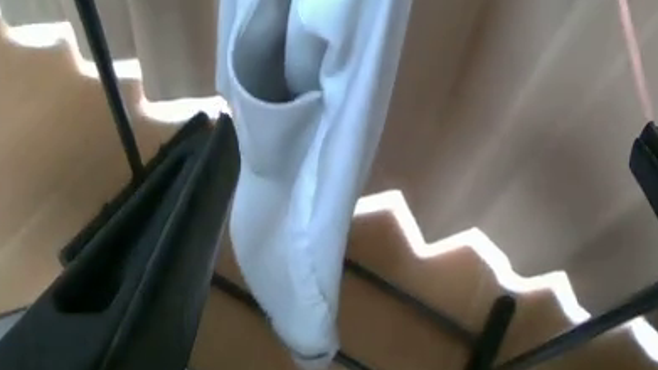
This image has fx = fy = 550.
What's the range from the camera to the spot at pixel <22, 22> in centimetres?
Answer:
122.0
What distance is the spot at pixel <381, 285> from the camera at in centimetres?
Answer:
113.5
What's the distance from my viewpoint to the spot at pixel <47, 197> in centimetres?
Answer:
117.1
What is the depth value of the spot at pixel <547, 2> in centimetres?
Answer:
57.7
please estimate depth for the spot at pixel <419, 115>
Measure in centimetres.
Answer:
85.9
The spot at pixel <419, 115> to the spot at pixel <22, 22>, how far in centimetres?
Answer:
89.1
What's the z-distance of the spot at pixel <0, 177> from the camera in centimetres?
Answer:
118.4
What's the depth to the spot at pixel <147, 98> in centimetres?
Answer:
122.7
